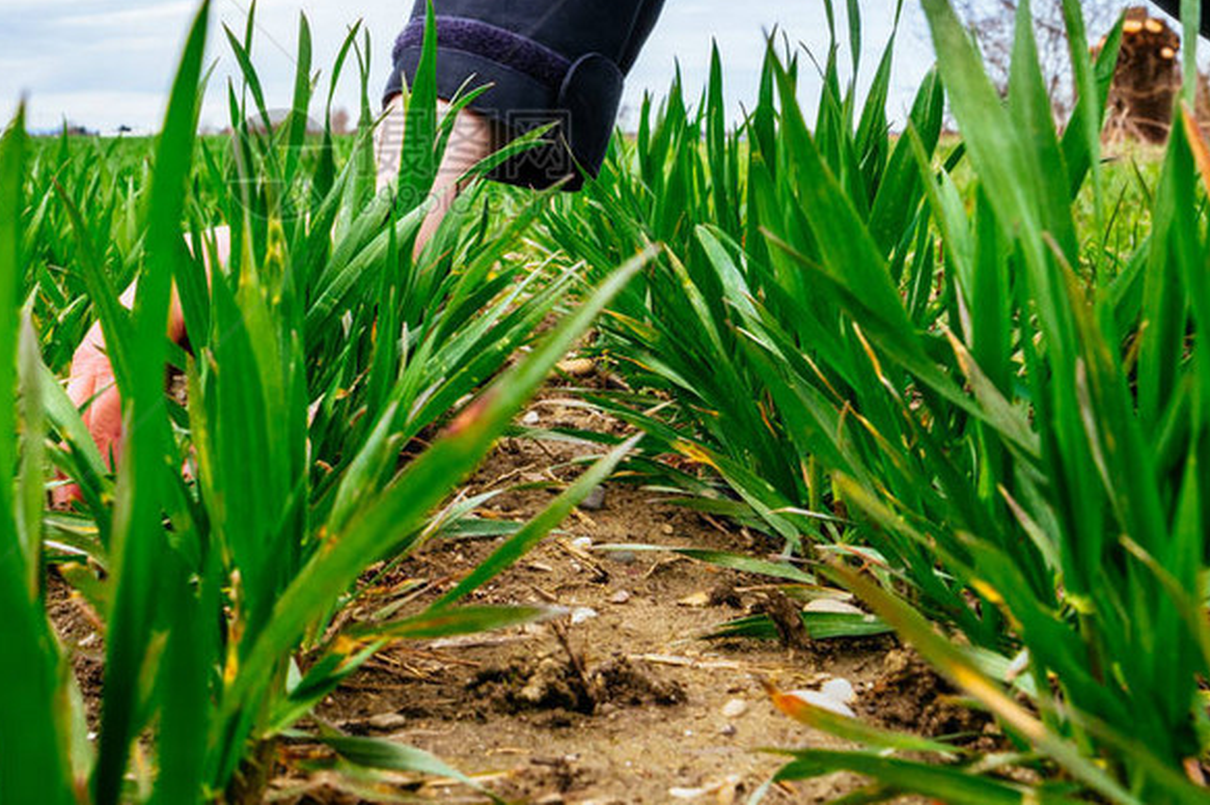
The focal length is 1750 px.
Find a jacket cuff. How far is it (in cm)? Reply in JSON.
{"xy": [521, 96], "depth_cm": 96.4}
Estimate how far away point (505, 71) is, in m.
0.961
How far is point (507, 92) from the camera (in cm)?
96.3
